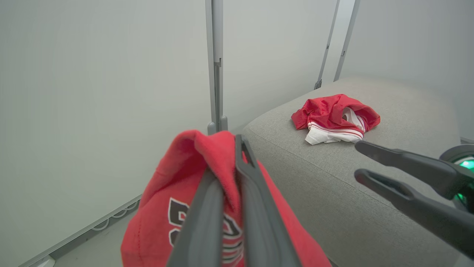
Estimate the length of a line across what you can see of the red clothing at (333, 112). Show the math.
True size ≈ 21.5 cm
Edges: (298, 109), (380, 117)
Apparent size = √((380 − 298)² + (117 − 109)²) = 82 px
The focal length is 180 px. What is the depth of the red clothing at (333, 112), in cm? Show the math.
Distance = focal length × true size / apparent size = 180 × 21.5 / 82 = 47.2 cm
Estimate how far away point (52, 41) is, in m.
0.36
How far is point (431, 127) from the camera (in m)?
0.53
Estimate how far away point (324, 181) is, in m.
0.41
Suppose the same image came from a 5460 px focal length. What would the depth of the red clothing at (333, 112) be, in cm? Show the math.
Distance = focal length × true size / apparent size = 5460 × 21.5 / 82 = 1431.6 cm
